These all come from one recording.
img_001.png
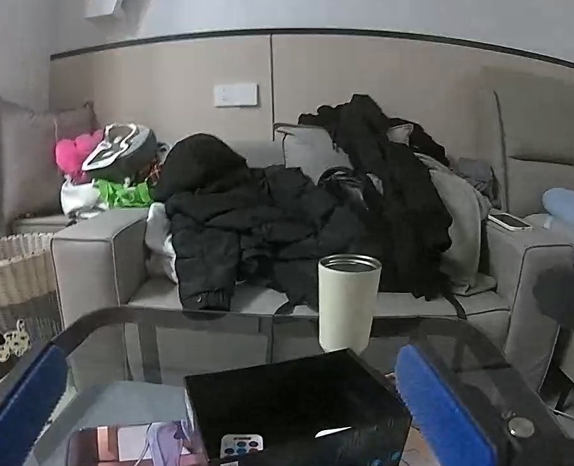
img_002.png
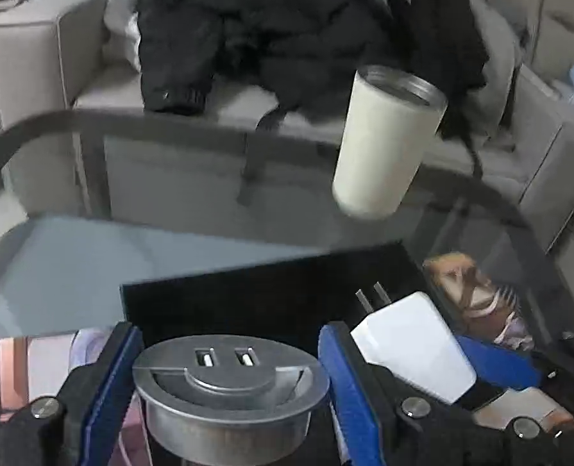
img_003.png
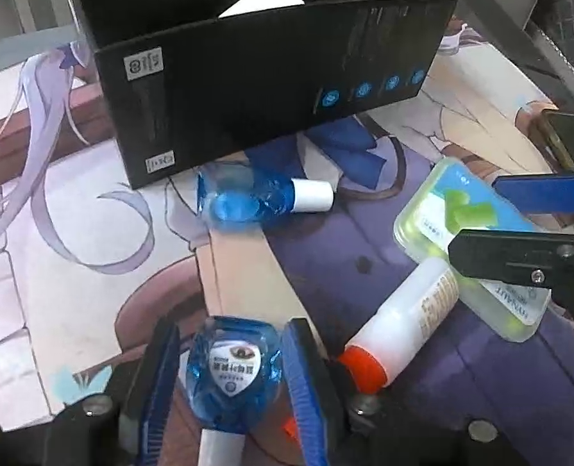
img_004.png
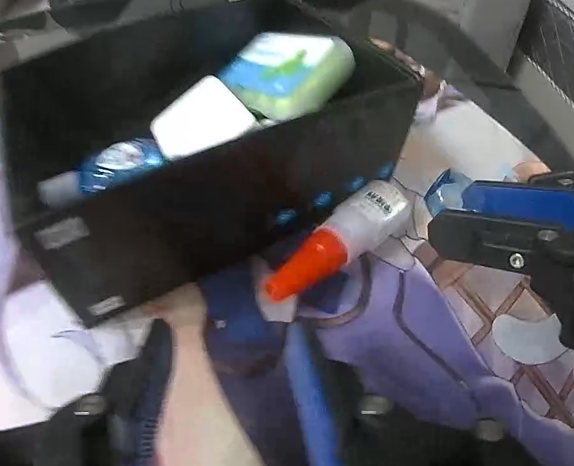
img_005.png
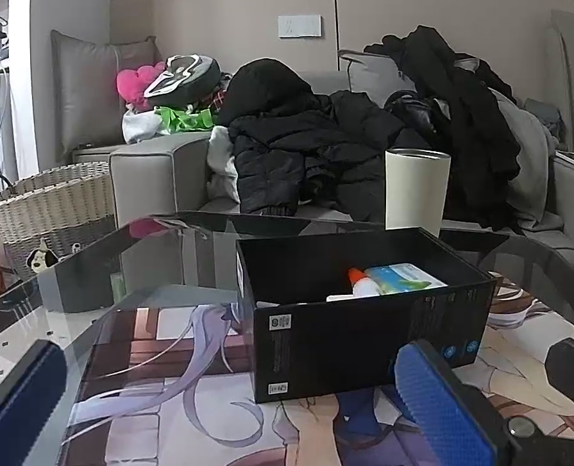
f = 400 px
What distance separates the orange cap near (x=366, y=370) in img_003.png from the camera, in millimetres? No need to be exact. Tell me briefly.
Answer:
Around 120 millimeters.
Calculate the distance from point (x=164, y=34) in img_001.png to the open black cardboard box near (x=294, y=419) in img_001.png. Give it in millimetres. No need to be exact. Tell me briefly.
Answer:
Estimated: 1604 millimeters.
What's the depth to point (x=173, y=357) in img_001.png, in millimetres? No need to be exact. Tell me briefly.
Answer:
Its depth is about 525 millimeters.
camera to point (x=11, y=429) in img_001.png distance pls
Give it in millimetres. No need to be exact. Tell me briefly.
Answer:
64 millimeters from the camera.
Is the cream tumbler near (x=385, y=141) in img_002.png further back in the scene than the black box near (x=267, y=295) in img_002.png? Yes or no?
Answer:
Yes.
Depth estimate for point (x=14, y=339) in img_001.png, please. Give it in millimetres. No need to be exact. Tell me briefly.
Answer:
Maybe 945 millimeters.
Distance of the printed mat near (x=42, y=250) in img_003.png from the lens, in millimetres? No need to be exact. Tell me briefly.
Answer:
It's roughly 142 millimeters from the lens.
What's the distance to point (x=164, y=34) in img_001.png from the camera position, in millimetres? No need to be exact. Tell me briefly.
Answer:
About 1478 millimeters.
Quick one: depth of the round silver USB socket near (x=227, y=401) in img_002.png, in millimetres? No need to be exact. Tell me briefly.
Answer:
Depth: 102 millimeters.
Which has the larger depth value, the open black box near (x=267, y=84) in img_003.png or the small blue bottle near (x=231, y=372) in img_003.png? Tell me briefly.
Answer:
Looks like the open black box.
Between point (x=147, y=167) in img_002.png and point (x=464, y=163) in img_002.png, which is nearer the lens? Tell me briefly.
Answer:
Point (x=147, y=167) in img_002.png is in front.
